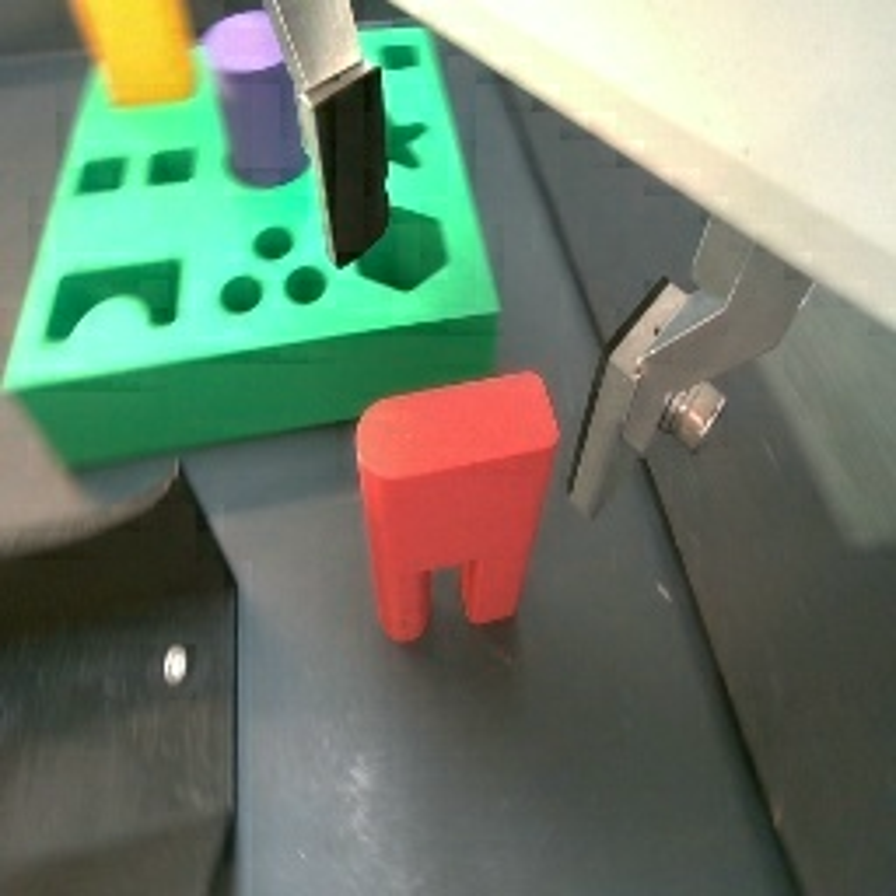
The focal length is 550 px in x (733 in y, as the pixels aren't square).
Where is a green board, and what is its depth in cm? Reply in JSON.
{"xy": [131, 355], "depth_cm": 25.1}
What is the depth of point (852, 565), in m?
0.206
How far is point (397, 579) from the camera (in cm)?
20.5
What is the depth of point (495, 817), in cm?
21.4
